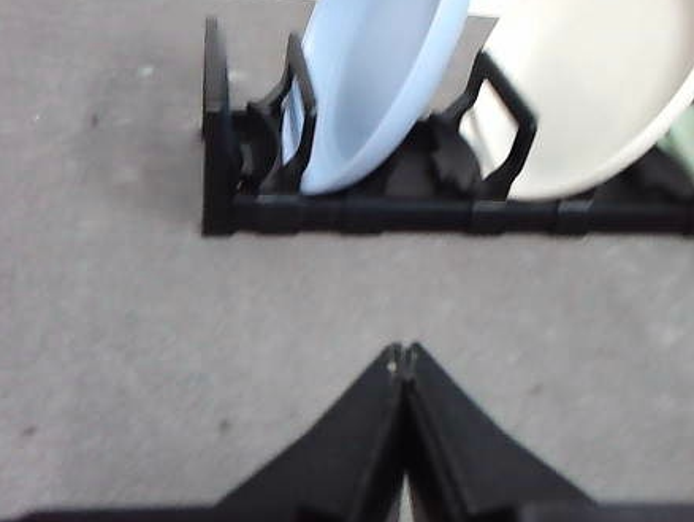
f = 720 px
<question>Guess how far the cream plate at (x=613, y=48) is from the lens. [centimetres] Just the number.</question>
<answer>44.6</answer>
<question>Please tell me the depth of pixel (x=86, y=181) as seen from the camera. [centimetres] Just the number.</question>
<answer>42.9</answer>
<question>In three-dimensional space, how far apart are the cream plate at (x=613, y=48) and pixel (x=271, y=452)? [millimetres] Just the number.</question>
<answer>328</answer>
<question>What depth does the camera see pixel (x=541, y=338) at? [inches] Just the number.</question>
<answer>14.7</answer>
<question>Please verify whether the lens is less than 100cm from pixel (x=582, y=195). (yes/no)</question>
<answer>Yes</answer>
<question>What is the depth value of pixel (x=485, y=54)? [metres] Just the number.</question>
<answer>0.476</answer>
